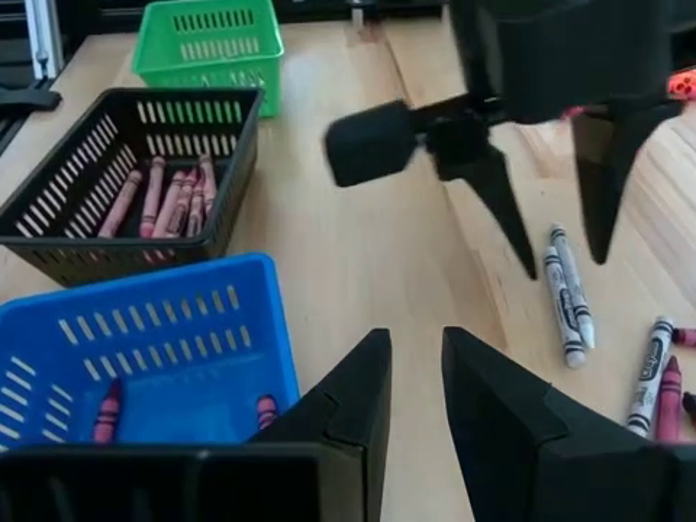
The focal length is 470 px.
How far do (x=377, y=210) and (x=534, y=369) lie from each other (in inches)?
5.63

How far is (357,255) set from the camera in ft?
0.94

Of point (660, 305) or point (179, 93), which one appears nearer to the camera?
point (660, 305)

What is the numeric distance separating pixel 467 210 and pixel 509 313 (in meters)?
0.09

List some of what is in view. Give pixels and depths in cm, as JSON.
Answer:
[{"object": "blue slotted plastic basket", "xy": [135, 334], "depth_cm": 21.5}]

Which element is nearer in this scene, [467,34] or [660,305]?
[467,34]

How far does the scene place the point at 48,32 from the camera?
47.9 centimetres

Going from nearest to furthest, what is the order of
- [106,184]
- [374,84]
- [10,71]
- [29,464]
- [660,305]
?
[29,464] → [660,305] → [106,184] → [374,84] → [10,71]

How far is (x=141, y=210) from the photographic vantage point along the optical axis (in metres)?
0.32

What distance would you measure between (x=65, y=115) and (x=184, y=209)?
0.667 feet

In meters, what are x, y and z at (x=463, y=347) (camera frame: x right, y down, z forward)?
(0.023, 0.017, 0.092)

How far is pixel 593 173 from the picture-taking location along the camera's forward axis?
8.20 inches

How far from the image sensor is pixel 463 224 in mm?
302

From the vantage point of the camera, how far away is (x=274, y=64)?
0.36 meters

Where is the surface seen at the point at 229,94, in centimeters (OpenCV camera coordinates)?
(-8.0, -11.4, 32.8)

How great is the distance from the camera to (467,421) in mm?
83

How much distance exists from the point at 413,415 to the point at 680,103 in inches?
6.67

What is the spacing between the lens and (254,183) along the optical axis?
341mm
